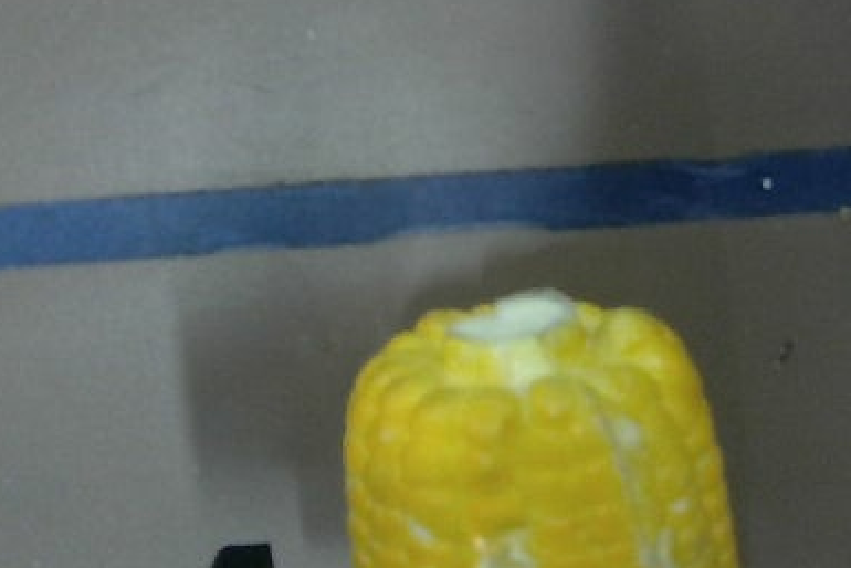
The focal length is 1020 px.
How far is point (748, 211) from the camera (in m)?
0.16
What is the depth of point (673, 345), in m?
0.14
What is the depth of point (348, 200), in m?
0.16
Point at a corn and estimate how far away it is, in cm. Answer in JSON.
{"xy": [540, 529], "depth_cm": 11.6}
